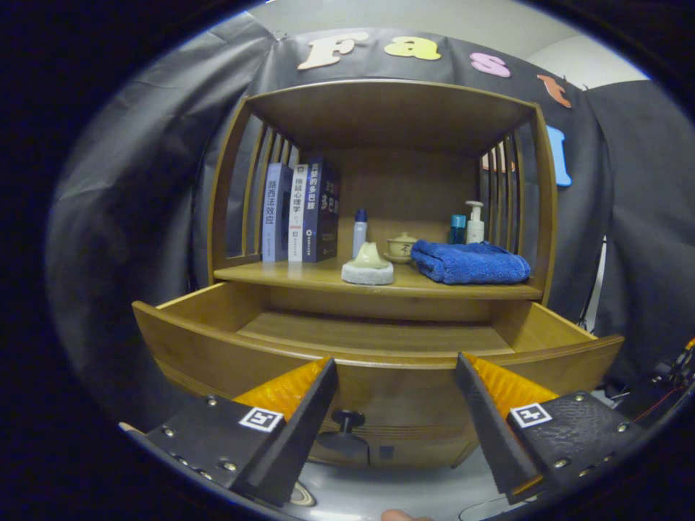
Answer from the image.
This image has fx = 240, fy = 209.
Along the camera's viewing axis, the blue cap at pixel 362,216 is 562 millimeters out.
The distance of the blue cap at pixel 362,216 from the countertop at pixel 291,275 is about 274 millimeters.
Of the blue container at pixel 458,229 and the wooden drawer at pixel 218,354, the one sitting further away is the blue container.
